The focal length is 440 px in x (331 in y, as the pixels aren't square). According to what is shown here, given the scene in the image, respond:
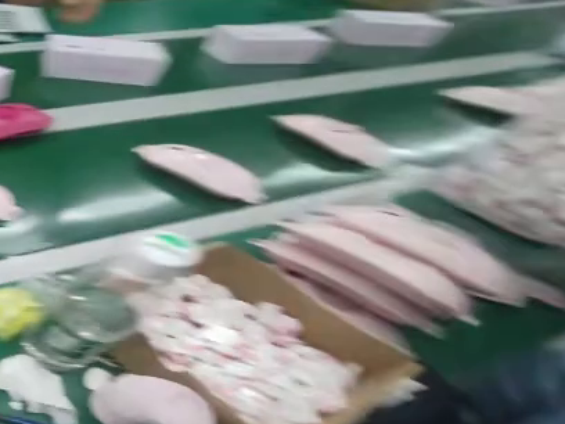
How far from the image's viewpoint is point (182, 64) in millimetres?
1519

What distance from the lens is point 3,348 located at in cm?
38.2

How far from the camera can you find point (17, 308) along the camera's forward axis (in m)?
0.410

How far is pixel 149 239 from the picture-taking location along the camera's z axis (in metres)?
0.278

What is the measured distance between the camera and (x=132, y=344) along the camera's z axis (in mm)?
425

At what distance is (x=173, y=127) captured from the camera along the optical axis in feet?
3.613

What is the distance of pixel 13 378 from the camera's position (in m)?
0.350

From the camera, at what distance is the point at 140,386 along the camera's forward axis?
1.353 feet
